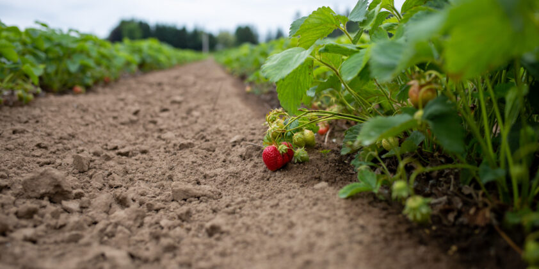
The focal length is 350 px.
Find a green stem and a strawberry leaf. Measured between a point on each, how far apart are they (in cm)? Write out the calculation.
Green stem: pixel (485, 118), depth ~ 32.0 cm
Strawberry leaf: pixel (295, 87), depth ~ 42.7 cm
Offset across the image ~ 17.0 cm
Depth offset = 42.7 - 32.0 = 10.7 cm
Distance = sqrt(offset across the image**2 + depth offset**2) = sqrt(17.0**2 + 10.7**2) = 20.1 cm
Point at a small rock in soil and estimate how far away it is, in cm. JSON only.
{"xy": [47, 186], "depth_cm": 41.7}
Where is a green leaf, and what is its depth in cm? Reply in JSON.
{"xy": [385, 127], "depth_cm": 30.8}
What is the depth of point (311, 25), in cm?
43.7
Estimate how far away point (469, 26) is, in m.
0.243
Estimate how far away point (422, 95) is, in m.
0.336
